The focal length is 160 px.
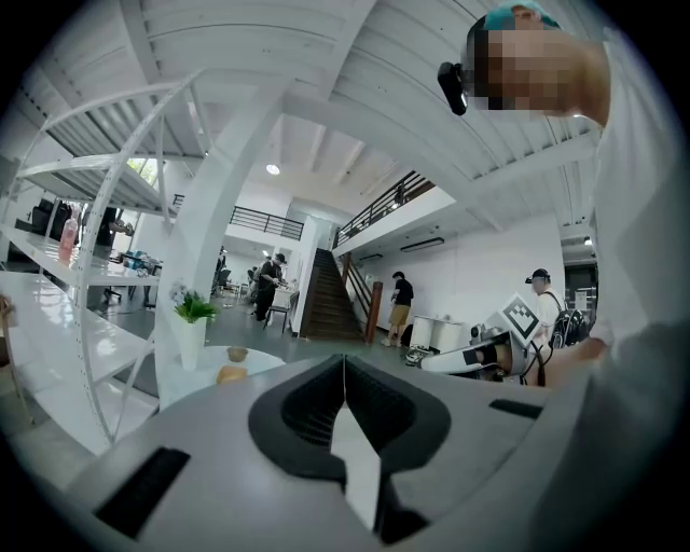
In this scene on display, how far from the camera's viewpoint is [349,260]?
4891mm

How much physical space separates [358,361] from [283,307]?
296.3cm

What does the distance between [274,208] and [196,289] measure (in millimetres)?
5853

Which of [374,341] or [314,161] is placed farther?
[314,161]

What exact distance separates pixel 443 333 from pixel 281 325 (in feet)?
10.077

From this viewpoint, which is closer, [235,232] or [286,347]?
[286,347]

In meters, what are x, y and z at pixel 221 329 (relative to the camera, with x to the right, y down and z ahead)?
(-1.898, 0.797, 2.114)

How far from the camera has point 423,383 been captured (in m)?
0.064

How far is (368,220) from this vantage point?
462.1 centimetres

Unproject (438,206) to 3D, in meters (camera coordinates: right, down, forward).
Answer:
(1.333, -1.021, 2.046)

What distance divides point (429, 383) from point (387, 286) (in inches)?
175.87

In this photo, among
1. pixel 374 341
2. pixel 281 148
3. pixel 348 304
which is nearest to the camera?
pixel 374 341

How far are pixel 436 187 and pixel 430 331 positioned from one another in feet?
8.377

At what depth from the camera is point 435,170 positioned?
4.618 ft

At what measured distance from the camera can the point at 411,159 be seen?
1.347 m

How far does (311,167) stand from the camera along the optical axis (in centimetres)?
547.4

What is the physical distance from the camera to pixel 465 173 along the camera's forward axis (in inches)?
58.87

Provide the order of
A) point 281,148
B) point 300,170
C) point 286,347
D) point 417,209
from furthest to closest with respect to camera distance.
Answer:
point 300,170 → point 281,148 → point 417,209 → point 286,347

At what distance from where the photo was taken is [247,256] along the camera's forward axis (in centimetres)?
551.3

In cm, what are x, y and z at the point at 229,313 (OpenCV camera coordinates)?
(-242.7, 74.6, 298.2)

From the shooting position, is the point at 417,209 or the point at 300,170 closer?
the point at 417,209

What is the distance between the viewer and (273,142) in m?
4.202

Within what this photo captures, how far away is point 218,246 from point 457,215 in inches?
126.69
